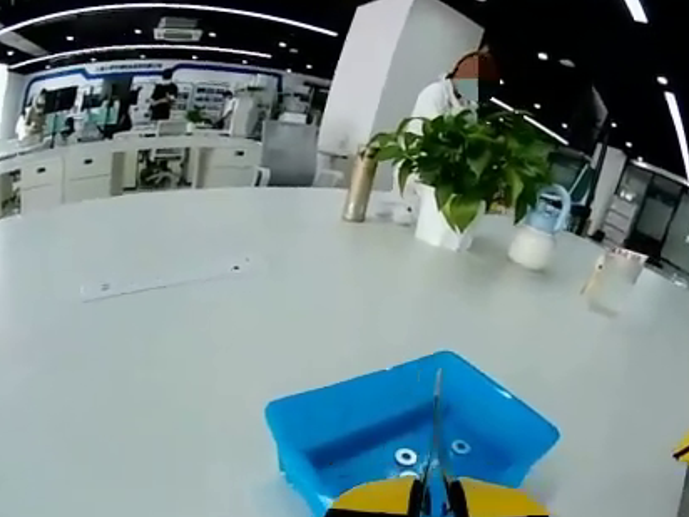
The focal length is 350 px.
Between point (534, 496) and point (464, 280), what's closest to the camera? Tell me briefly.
Point (534, 496), it seems.
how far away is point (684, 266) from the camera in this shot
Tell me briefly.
Around 138.7 in.
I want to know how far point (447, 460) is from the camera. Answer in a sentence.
Its depth is about 8.7 in.
